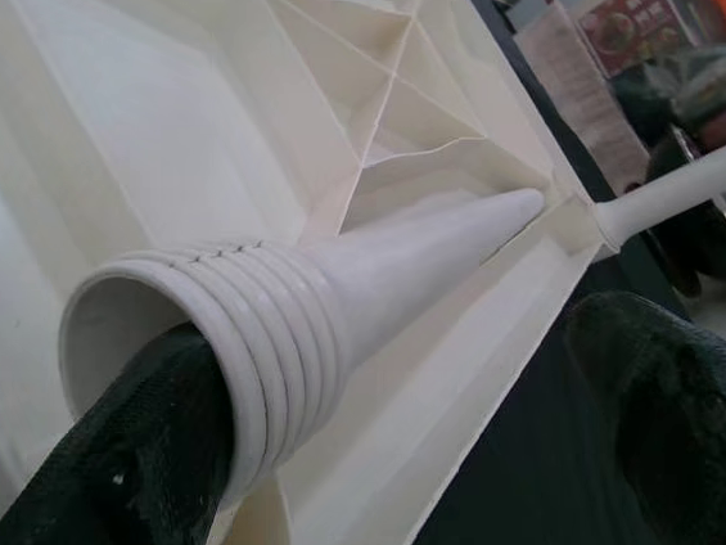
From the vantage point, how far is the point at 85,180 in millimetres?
134

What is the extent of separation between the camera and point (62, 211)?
0.423 ft

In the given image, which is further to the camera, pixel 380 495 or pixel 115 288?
pixel 380 495

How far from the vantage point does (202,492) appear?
0.235 ft

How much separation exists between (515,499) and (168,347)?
21.6 cm

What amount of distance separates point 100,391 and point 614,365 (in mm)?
83

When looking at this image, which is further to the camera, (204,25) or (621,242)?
(621,242)

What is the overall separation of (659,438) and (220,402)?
0.061 m

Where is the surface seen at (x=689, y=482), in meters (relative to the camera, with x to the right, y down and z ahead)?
(0.042, 0.027, 0.067)

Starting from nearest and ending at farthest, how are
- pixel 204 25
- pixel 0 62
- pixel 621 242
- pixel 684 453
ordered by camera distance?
pixel 684 453 < pixel 0 62 < pixel 204 25 < pixel 621 242

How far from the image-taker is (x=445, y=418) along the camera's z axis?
20.4 cm

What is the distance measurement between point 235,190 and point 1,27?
7.7 centimetres

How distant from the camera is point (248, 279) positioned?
3.07 inches

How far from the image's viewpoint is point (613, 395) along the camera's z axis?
0.084 m

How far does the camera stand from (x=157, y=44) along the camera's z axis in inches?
7.54

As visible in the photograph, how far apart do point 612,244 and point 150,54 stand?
38.1 cm

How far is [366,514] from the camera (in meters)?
0.157

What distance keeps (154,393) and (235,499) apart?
26 millimetres

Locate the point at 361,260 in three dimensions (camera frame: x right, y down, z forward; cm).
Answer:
(0.0, -0.3, 11.5)

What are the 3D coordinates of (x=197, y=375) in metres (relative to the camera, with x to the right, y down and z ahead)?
(-0.021, 0.013, 0.069)

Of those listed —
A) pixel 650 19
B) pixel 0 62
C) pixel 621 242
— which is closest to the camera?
pixel 0 62

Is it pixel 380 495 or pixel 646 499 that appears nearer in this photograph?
pixel 646 499

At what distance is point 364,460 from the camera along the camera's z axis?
167 mm
